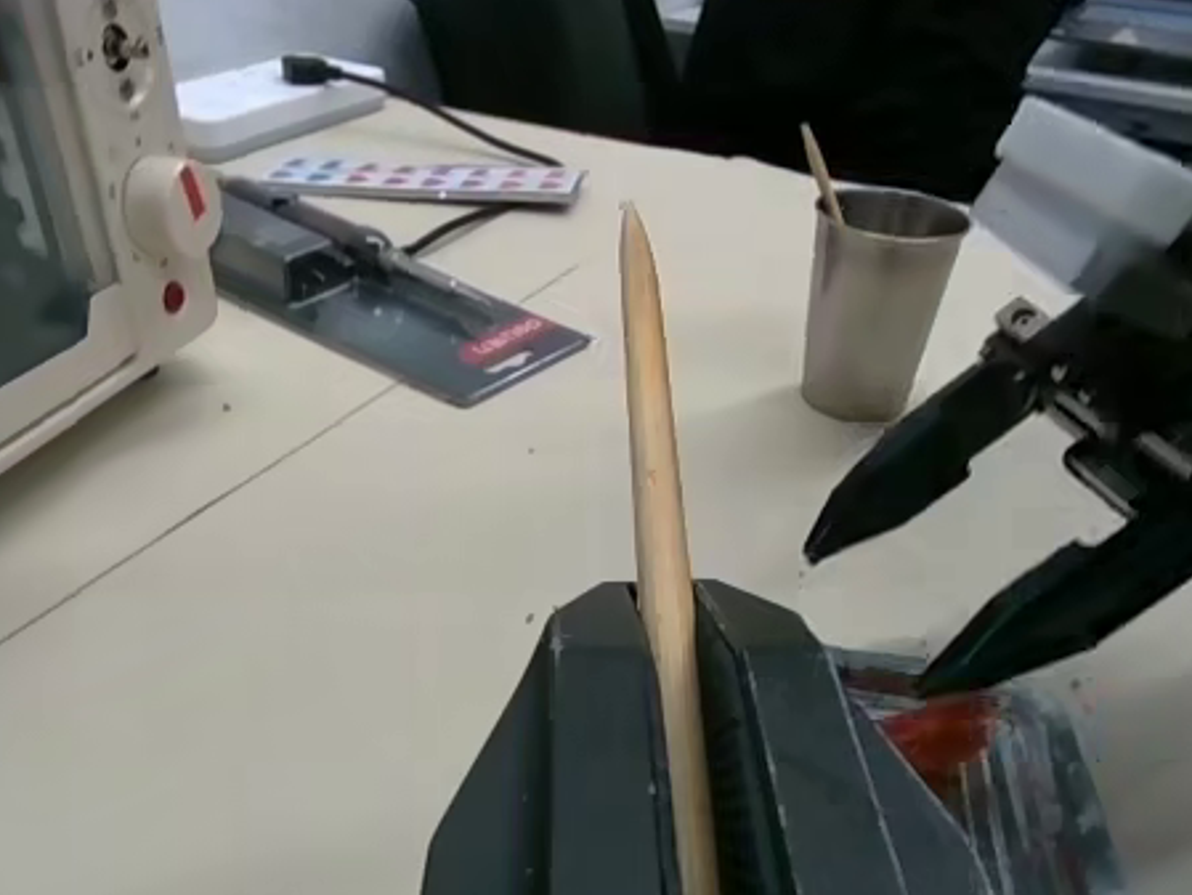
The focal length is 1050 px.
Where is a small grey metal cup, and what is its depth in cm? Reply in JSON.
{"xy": [885, 264], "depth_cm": 41.5}
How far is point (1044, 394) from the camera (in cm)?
26.6
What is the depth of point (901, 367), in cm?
44.6
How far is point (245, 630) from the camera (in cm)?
32.8
